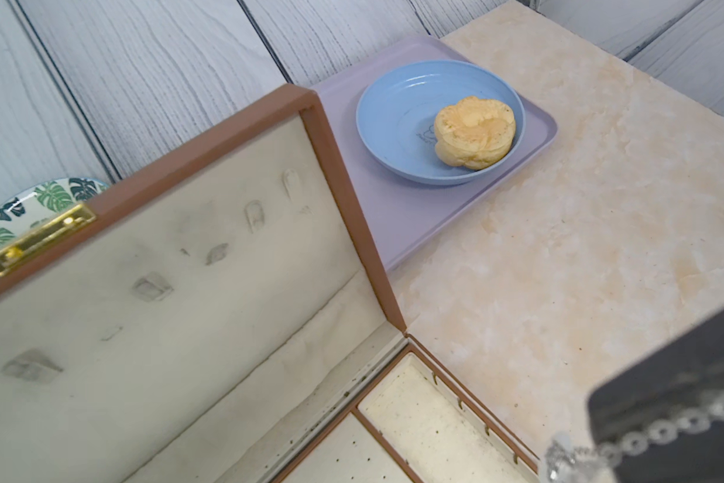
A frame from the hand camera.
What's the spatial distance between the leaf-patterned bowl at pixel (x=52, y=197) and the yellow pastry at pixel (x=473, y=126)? 42.9 centimetres
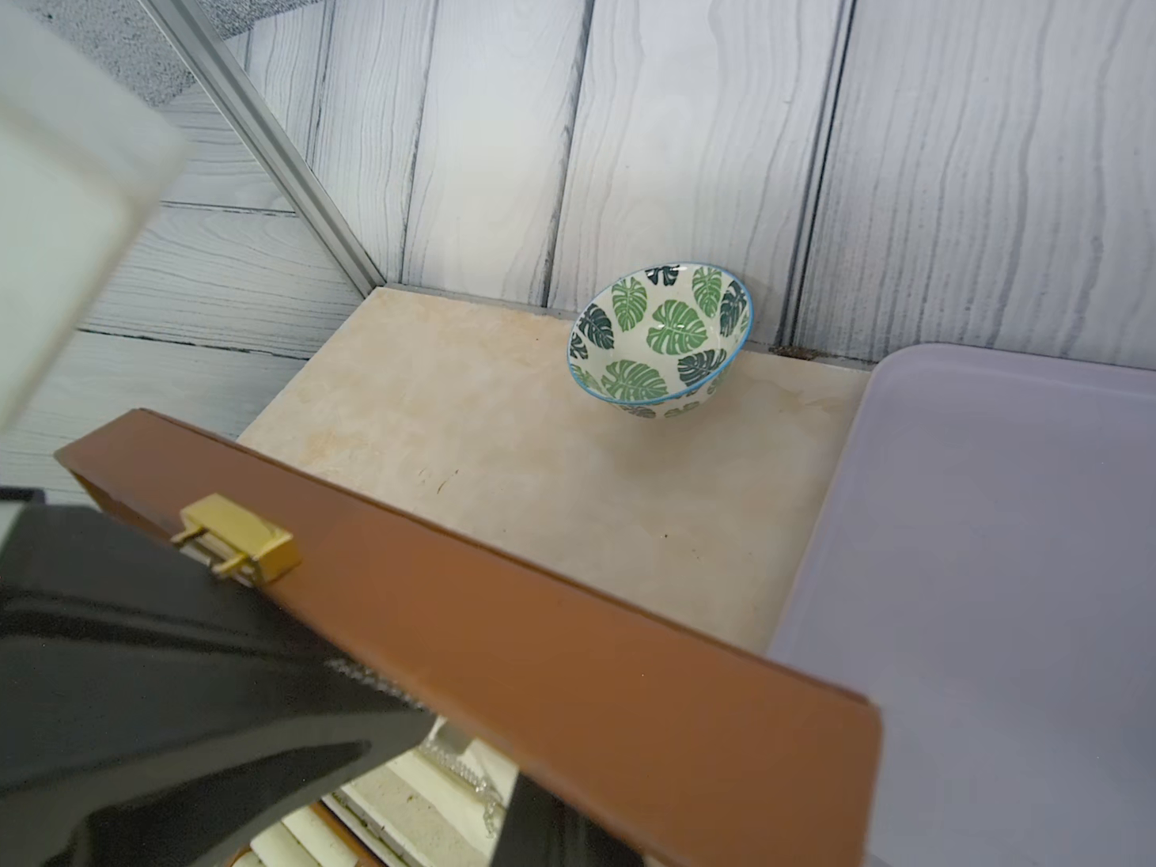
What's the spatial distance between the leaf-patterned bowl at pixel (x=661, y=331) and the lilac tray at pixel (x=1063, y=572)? 25.3 centimetres
